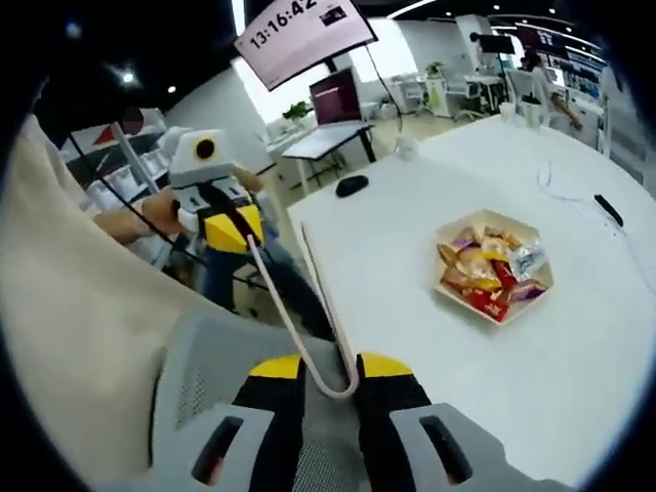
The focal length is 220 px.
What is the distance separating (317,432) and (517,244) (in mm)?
407

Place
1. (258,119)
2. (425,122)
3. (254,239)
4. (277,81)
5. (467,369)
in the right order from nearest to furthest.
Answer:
(254,239), (467,369), (277,81), (425,122), (258,119)

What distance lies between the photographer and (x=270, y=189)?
11.233 ft

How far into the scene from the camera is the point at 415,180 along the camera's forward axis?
1.681 ft

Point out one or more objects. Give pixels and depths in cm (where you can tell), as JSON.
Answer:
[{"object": "grey mesh chair", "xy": [204, 359]}, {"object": "black remote", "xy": [610, 209]}, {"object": "black mouse", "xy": [352, 186], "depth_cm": 58.1}, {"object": "white table", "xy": [410, 246], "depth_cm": 37.5}]

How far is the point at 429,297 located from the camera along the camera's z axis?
0.293 metres

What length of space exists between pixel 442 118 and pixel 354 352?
13.746 ft

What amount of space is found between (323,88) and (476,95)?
3182 millimetres

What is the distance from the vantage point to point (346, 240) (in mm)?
458

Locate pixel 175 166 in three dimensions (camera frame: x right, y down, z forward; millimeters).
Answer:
(-173, -98, 181)

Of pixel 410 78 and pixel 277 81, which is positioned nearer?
pixel 277 81

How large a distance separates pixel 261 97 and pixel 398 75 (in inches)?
117.17

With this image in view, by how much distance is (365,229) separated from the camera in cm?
45.8

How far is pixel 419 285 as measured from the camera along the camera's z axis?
1.033 feet

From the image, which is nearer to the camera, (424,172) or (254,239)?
(254,239)

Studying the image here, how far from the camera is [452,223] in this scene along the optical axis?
32.6 centimetres

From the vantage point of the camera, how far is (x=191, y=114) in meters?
2.968

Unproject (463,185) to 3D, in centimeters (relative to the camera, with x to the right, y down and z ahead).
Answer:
(31.4, -16.5, 42.8)
